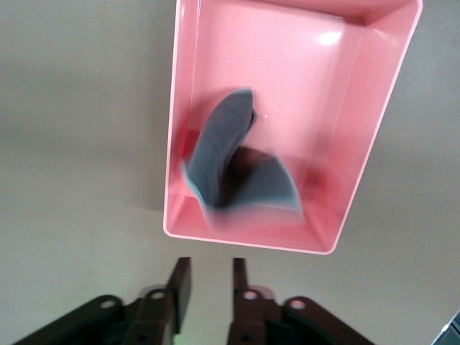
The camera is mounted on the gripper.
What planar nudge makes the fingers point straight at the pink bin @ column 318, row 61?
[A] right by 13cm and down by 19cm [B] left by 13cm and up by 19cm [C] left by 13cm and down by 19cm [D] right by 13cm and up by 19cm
D

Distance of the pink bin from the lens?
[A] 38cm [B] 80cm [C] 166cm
A

